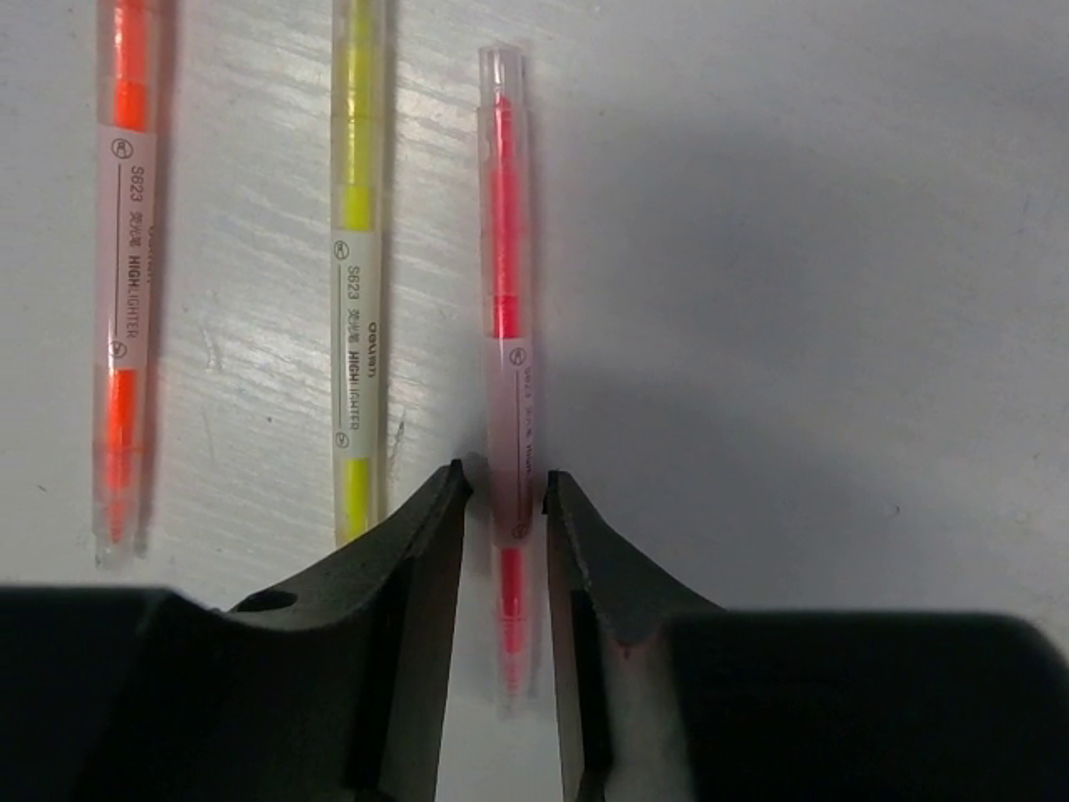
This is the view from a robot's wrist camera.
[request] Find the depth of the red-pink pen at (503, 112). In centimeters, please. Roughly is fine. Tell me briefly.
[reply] The depth of the red-pink pen at (503, 112) is 13 cm.
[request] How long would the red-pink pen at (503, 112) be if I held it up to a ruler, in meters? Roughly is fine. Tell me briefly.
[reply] Lengthwise, the red-pink pen at (503, 112) comes in at around 0.15 m.
